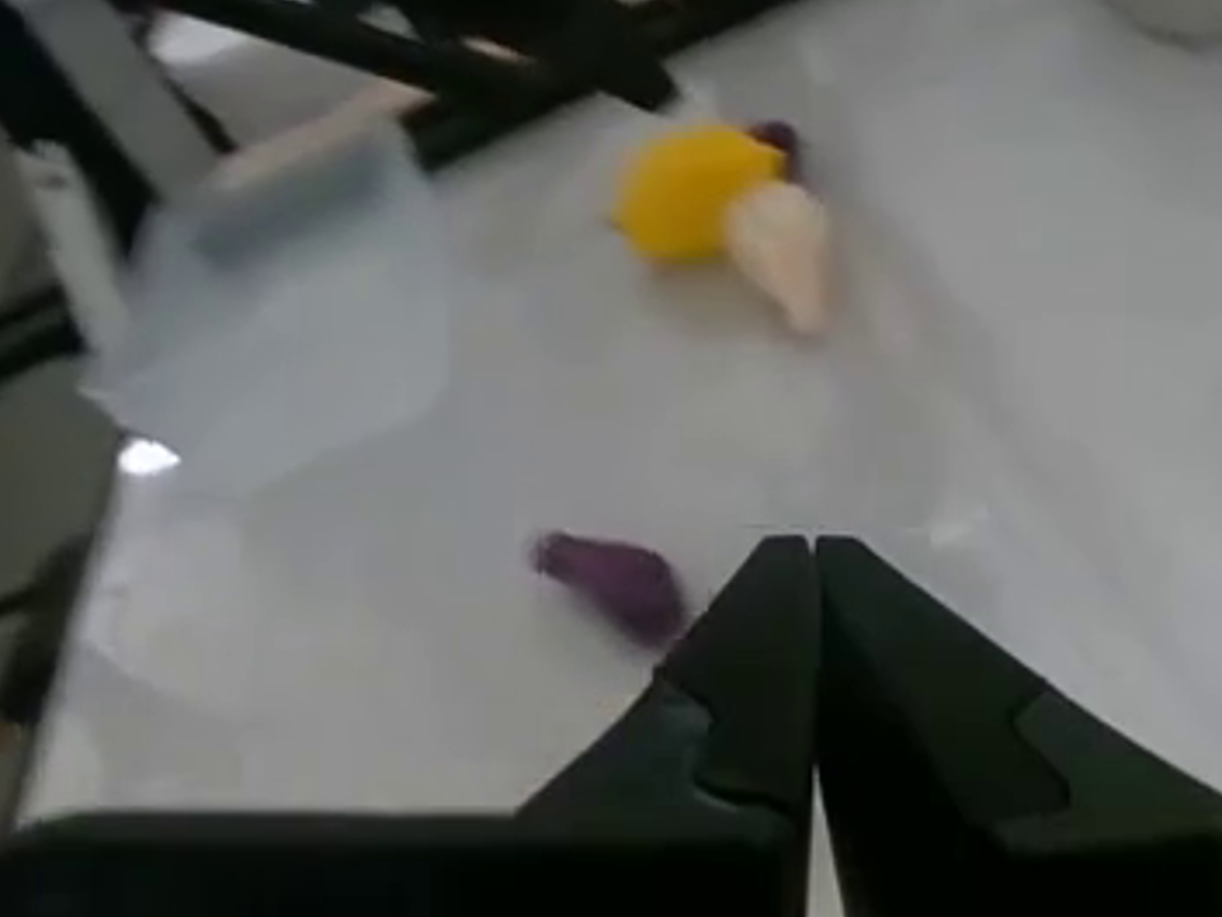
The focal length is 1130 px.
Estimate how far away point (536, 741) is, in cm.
31.3
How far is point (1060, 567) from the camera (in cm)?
29.4
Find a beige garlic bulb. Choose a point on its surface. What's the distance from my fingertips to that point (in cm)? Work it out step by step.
Where the fingertips would meet: at (819, 571), depth ≈ 10.9 cm
Beige garlic bulb: at (772, 217), depth ≈ 40.7 cm
Forward = object depth - fingertip depth = 40.7 - 10.9 = 29.8 cm
Right of the fingertips ≈ 1.2 cm
Down from the fingertips ≈ -7.7 cm
Total distance = √(forward² + right² + down²) = √(29.8² + 1.2² + (-7.7)²) = 30.8 cm
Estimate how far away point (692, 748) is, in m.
0.06
